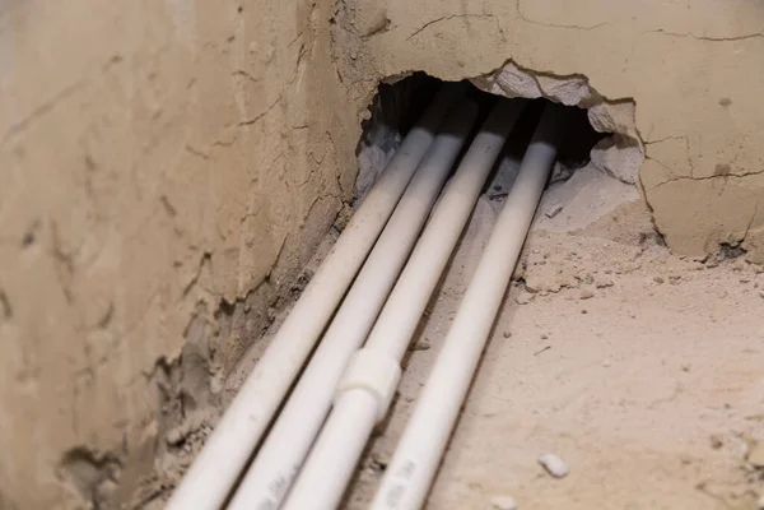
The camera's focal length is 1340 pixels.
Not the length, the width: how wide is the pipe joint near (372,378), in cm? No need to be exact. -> Roughly 4 cm
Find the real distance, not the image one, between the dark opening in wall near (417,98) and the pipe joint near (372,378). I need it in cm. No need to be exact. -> Roughly 34 cm
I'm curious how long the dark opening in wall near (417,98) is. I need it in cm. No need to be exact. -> Roughly 18 cm
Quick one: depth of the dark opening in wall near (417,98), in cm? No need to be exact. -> Roughly 106 cm
